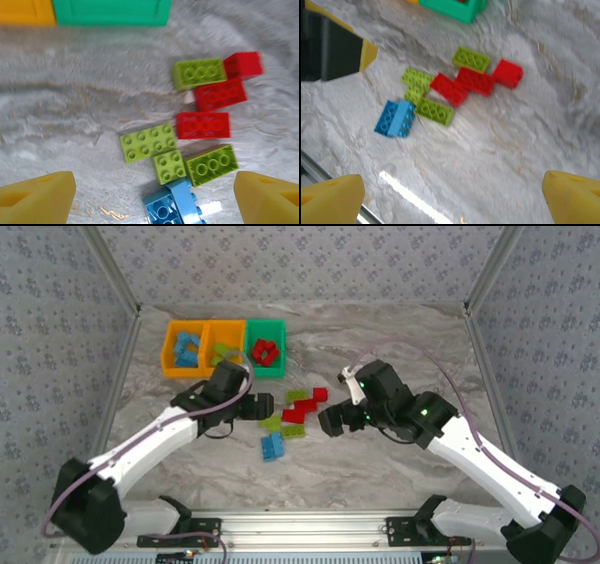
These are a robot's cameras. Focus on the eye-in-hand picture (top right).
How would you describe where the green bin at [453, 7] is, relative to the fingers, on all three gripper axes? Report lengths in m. right 0.005m, then up 0.104m, then forward 0.317m
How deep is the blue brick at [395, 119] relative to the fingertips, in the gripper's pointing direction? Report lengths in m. approx. 0.210m
